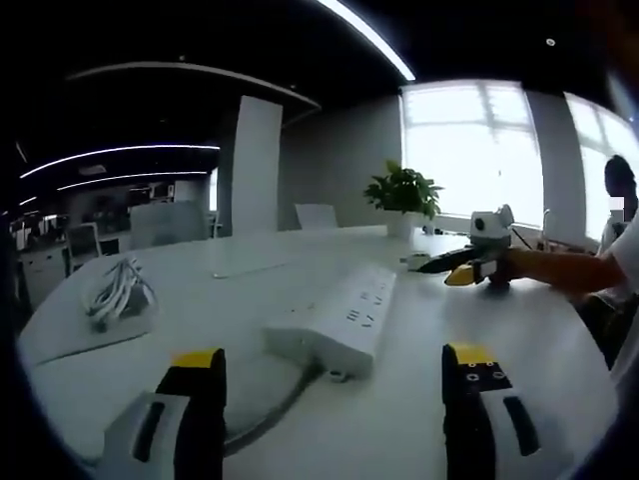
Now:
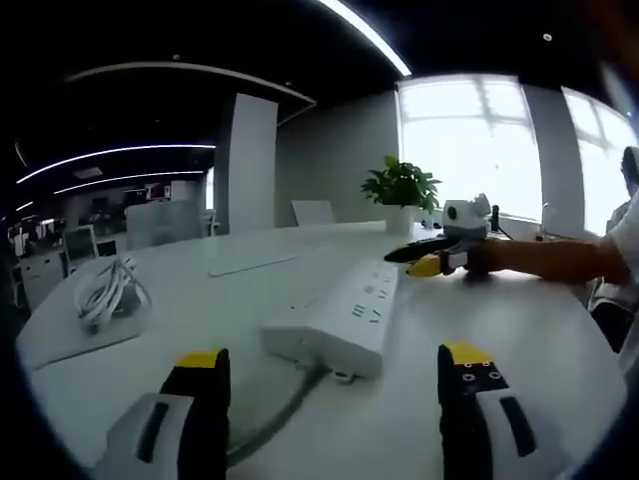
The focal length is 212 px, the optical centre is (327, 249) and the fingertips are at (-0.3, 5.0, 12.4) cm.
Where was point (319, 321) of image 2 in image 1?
[316, 324]
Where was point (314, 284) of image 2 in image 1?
[314, 288]
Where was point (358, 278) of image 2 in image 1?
[356, 283]
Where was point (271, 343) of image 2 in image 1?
[272, 342]
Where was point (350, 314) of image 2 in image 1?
[345, 318]
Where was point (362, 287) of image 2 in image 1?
[359, 293]
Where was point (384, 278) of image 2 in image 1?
[381, 284]
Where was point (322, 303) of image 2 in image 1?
[320, 307]
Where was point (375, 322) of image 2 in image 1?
[368, 326]
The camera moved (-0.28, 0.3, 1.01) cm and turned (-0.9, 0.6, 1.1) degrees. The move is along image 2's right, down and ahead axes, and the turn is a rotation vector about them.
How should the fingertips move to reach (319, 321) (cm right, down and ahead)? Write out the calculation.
In image 1: (316, 324)
Lens distortion: small
Without the rotation = (316, 324) rotated by (0.9, -0.6, -1.1) degrees = (315, 321)
Shift in x = 315 - 319 = -4 px, too small to triangulate
Estimated depth ≈ 13.2 cm
Right of the camera = (x - centre x) × depth / focal length = (319 - 327) × 13.2 / 212 = -0.5 cm
Down from the camera = (y - centre y) × depth / focal length = (321 - 249) × 13.2 / 212 = 4.5 cm
From the fingertips = (right, down, depth) - fingertips = (-0.5, 4.5, 13.2) - (-0.3, 5.0, 12.4) = (-0.2, -0.5, 0.8) cm
Between the fingers? maybe
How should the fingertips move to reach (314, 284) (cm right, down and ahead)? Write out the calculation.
In image 1: (314, 288)
Lens distortion: small
Without the rotation = (314, 288) rotated by (0.9, -0.6, -1.1) degrees = (313, 285)
Shift in x = 313 - 314 = -1 px, too small to triangulate
Estimated depth ≈ 28.1 cm
Right of the camera = (x - centre x) × depth / focal length = (314 - 327) × 28.1 / 212 = -1.7 cm
Down from the camera = (y - centre y) × depth / focal length = (284 - 249) × 28.1 / 212 = 4.6 cm
From the fingertips = (right, down, depth) - fingertips = (-1.7, 4.6, 28.1) - (-0.3, 5.0, 12.4) = (-1.4, -0.4, 15.7) cm
Between the fingers? no
